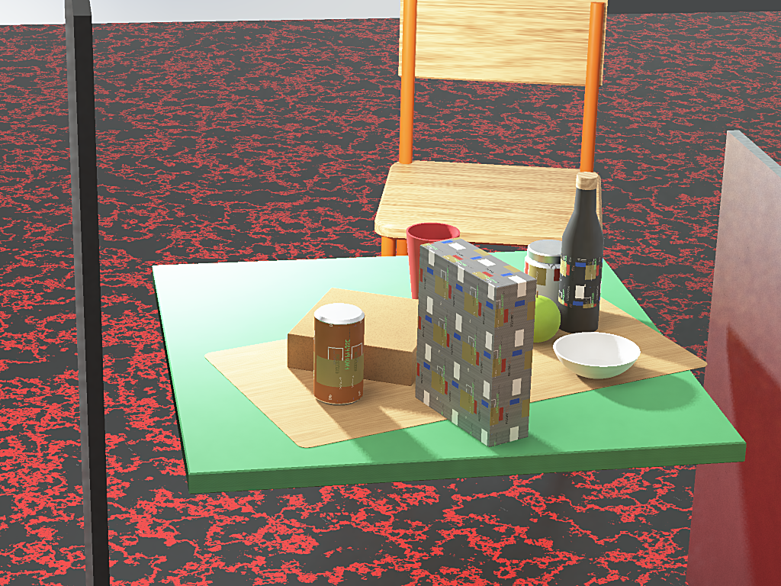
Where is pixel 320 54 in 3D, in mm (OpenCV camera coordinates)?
(-239, -817, 6717)

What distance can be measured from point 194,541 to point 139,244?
1549 millimetres

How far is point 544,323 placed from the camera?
275.7cm

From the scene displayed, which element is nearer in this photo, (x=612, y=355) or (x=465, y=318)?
(x=465, y=318)

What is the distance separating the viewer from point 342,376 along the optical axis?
255.9 centimetres

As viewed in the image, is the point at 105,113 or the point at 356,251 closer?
the point at 356,251

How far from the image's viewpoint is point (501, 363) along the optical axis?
8.000 ft

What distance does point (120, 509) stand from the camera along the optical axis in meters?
3.634

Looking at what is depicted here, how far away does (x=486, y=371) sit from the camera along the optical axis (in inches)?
96.37

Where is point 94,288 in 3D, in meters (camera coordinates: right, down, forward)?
(-0.343, -0.006, 2.268)

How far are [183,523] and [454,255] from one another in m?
1.280

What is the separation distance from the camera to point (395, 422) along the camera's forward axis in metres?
2.536

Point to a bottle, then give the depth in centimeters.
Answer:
(581, 261), 278.5 centimeters

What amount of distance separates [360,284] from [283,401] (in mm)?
443

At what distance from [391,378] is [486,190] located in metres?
1.373

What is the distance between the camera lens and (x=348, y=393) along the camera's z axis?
2.571 meters

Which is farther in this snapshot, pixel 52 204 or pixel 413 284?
pixel 52 204

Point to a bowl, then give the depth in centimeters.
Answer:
(596, 354), 273.8 centimeters

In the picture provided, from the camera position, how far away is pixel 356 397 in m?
2.582
